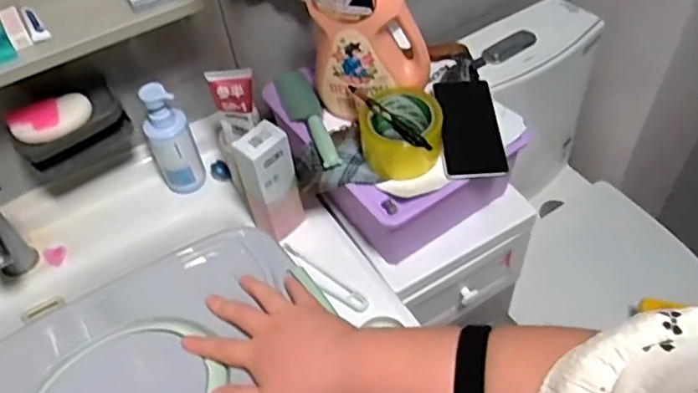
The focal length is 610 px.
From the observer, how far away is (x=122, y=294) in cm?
57.8

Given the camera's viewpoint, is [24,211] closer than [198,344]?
No

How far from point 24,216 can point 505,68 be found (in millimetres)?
824

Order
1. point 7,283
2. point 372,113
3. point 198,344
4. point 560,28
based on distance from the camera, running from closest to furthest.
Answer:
point 198,344 < point 372,113 < point 7,283 < point 560,28

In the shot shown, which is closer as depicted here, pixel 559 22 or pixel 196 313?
pixel 196 313

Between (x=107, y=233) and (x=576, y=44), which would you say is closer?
(x=107, y=233)

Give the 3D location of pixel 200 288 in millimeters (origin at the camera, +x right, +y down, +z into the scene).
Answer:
(-138, 85, 562)

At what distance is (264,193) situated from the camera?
2.473ft

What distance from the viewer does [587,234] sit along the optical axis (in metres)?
1.33

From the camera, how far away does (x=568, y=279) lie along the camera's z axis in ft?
4.54

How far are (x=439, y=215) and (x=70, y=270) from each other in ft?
1.70

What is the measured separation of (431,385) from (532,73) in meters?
0.86

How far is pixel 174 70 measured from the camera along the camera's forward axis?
0.90m

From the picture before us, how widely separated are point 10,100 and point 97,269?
25.8cm

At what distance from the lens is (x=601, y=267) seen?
1.34 meters

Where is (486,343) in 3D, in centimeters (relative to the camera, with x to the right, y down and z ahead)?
(9.3, 9.9, 41.1)

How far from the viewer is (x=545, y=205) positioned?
53.19 inches

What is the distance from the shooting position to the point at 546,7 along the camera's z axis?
1.11 metres

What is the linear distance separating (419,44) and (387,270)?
0.966ft

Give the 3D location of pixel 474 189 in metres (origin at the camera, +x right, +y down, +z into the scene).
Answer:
(0.165, -0.009, 0.795)

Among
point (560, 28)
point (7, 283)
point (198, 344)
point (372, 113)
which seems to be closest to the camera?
point (198, 344)

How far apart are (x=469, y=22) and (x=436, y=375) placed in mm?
868

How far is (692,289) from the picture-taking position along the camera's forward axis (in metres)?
1.22
